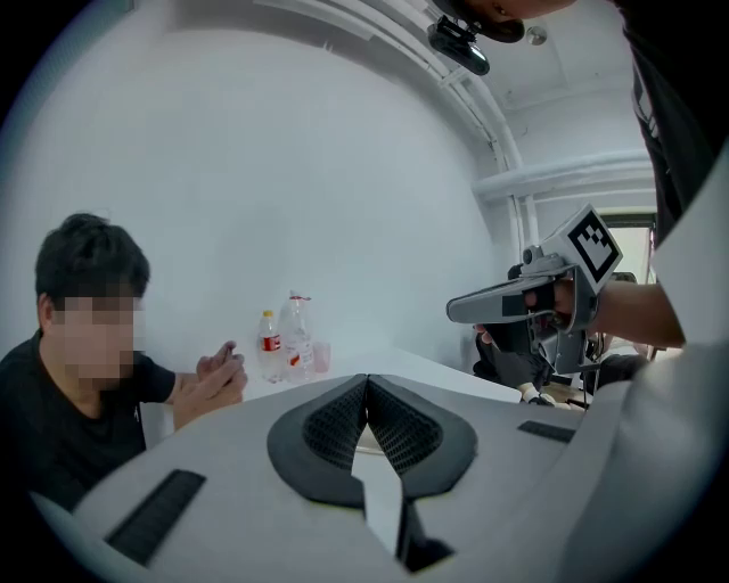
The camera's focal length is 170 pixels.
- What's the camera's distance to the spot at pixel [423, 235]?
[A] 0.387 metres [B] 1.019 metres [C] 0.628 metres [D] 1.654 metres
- [B]
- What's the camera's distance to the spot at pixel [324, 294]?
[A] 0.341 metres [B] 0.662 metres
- [B]
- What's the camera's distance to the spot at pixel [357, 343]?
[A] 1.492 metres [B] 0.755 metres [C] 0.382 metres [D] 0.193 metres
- [B]
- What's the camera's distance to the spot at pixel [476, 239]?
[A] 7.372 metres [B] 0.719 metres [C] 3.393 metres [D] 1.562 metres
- [D]
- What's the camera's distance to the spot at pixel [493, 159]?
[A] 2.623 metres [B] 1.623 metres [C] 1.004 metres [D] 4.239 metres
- [B]
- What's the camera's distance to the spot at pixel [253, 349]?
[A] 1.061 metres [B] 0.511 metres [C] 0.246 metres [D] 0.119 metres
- [B]
